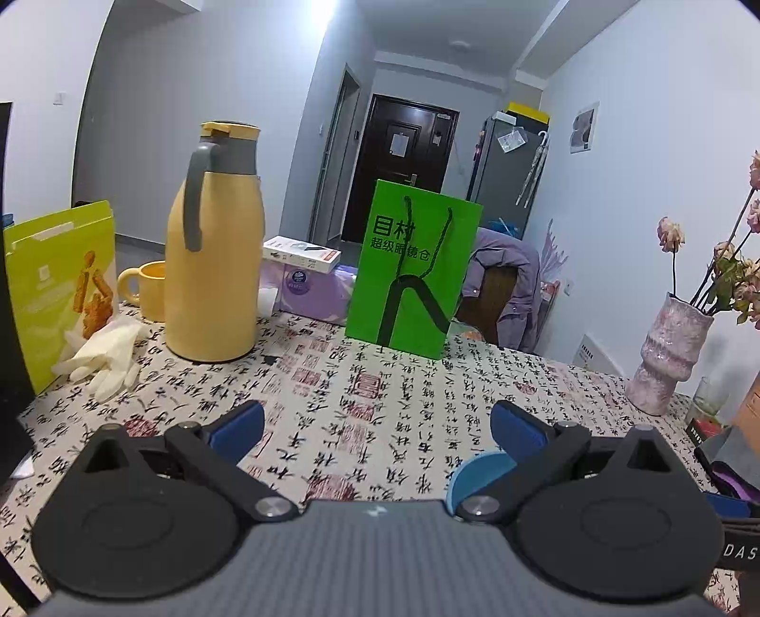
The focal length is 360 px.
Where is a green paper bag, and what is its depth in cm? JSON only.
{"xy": [411, 266], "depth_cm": 57.7}
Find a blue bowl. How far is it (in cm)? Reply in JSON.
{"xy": [475, 477], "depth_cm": 29.6}
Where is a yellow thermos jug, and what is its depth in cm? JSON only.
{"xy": [214, 257], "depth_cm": 39.9}
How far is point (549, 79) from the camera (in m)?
2.760
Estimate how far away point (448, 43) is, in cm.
312.4
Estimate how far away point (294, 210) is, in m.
3.014
